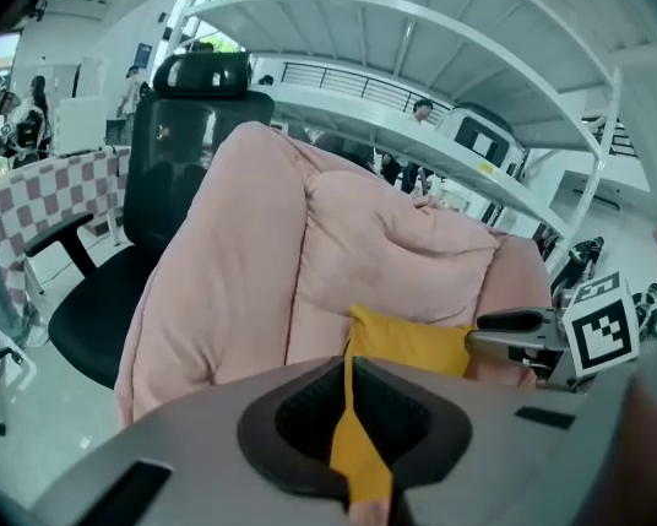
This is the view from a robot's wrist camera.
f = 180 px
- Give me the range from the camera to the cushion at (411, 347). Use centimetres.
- Somewhere near 17.2 cm.
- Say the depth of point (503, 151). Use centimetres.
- About 49.0 cm.
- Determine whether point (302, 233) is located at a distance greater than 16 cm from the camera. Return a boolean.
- True
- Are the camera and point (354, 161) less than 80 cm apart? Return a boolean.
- False
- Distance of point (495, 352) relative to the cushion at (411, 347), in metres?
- About 0.111 m.
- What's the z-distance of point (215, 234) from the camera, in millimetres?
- The depth is 165 mm.
